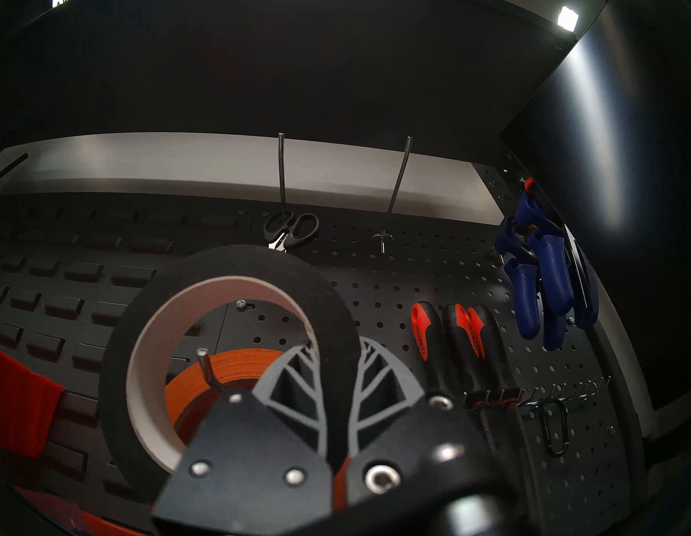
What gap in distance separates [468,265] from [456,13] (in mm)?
384

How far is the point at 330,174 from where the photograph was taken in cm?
68.3

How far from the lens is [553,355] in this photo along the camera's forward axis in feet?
0.989

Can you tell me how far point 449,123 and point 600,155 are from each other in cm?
33.3

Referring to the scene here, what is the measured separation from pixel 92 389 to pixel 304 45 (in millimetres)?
526

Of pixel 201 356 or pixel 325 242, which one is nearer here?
pixel 201 356

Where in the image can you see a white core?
[147,374]

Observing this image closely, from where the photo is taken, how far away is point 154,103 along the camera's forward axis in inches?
17.37

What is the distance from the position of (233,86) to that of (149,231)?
0.957 ft

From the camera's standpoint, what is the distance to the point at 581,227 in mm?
234

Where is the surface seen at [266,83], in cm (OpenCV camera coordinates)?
(-13.4, -31.4, 43.6)

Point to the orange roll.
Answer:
[215, 366]

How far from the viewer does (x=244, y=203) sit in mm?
398

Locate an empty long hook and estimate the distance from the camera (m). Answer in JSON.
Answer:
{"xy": [395, 190], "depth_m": 0.318}

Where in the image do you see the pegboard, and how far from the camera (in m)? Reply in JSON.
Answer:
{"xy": [391, 305], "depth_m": 0.317}

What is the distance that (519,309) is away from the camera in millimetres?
278

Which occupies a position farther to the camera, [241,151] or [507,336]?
[241,151]

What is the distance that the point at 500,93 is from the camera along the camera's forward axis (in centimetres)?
45.0

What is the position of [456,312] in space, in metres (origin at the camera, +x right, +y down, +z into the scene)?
(0.118, 0.047, 0.288)

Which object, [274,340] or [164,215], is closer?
[274,340]

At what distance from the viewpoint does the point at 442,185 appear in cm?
71.5
